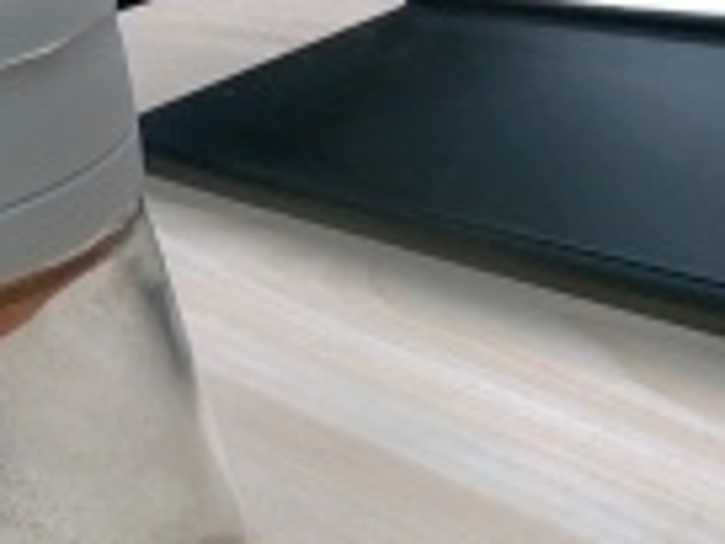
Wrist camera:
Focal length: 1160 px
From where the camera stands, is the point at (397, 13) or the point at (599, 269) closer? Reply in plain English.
The point at (599, 269), it seems.
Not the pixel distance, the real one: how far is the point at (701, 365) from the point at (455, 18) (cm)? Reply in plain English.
That's roughly 30.4 cm.
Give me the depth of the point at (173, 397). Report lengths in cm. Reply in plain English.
Maybe 15.8 cm.
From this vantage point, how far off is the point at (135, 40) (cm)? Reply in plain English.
Maybe 58.0 cm.
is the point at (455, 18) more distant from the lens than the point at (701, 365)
Yep.
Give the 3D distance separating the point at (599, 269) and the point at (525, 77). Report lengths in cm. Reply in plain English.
I get 15.6 cm.
